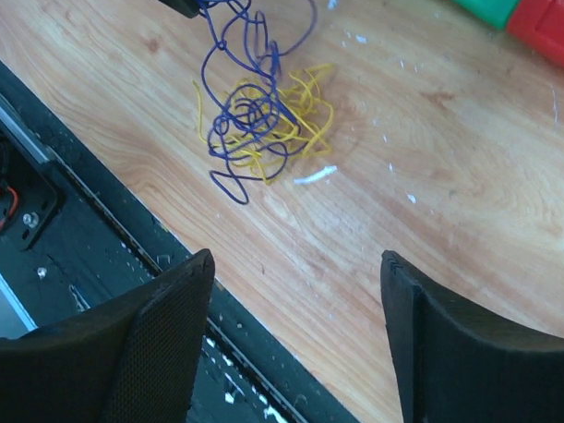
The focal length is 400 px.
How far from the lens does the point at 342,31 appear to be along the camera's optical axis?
0.296m

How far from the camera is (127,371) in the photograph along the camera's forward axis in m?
0.082

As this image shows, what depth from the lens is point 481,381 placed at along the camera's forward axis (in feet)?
0.193

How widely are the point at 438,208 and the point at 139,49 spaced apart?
1.009 feet

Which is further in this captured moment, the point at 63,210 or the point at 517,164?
the point at 63,210

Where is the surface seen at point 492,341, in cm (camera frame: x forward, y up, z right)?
(6.1, -2.1, 3.4)

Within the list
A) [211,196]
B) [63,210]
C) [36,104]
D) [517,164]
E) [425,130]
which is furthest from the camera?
[36,104]

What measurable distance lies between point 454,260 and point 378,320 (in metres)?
0.064

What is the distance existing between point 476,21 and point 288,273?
8.56 inches

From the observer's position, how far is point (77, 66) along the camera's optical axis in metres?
0.415

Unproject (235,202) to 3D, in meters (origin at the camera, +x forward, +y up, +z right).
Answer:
(0.317, 0.007, -0.035)

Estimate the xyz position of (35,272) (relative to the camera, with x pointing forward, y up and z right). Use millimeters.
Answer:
(392, -58, -231)

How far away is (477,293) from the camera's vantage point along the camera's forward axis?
0.236 m

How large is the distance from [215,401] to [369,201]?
0.188m

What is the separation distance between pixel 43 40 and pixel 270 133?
1.001 feet

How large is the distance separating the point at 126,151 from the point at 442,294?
339mm

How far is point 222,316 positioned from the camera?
318mm

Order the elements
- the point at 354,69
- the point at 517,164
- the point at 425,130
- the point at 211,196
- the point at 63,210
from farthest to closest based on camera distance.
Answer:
the point at 63,210
the point at 211,196
the point at 354,69
the point at 425,130
the point at 517,164

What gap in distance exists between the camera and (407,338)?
103 mm

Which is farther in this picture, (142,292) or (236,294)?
(236,294)

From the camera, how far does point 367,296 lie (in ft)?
0.867

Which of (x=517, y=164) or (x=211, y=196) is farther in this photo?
(x=211, y=196)

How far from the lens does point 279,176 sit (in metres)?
0.303
